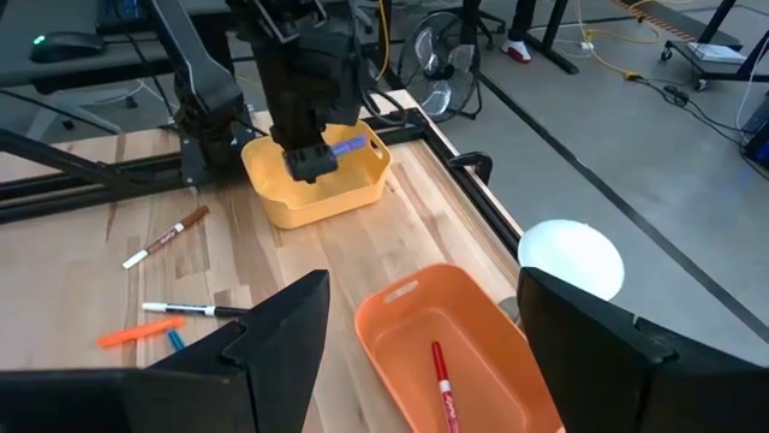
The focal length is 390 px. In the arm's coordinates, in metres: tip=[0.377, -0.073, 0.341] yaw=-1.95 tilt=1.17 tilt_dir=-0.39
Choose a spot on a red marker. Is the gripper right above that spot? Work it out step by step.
Red marker: pixel (447, 396)
Going straight down, the gripper lands: below the picture
Offset right in the picture: about 0.056 m
Offset up in the picture: about 0.102 m
Picture right, in the arm's axes = (cos(yaw), sin(yaw)) = (cos(-1.95), sin(-1.95)) = (-0.370, -0.929)
Picture up, in the arm's axes = (-sin(yaw), cos(yaw)) = (0.929, -0.370)
Move = offset right * picture right + offset up * picture up = 0.056 * (-0.370, -0.929) + 0.102 * (0.929, -0.370) = (0.074, -0.090) m
Goal = tip + move = (0.377, -0.073) + (0.074, -0.090) = (0.451, -0.163) m
Distance to move = sqrt(0.074^2 + (-0.090)^2) = 0.117 m
Lined up (within 0.02 m)? 0.117 >= 0.02, so no
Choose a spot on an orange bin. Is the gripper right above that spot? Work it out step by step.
Orange bin: pixel (434, 307)
Going straight down, the gripper lands: below the picture
Offset right in the picture: about 0.050 m
Offset up in the picture: about 0.212 m
Picture right, in the arm's axes = (cos(yaw), sin(yaw)) = (cos(-1.95), sin(-1.95)) = (-0.370, -0.929)
Picture up, in the arm's axes = (-sin(yaw), cos(yaw)) = (0.929, -0.370)
Move = offset right * picture right + offset up * picture up = 0.050 * (-0.370, -0.929) + 0.212 * (0.929, -0.370) = (0.178, -0.125) m
Goal = tip + move = (0.377, -0.073) + (0.178, -0.125) = (0.555, -0.198) m
Distance to move = sqrt(0.178^2 + (-0.125)^2) = 0.218 m
Lined up (within 0.02 m)? 0.218 >= 0.02, so no
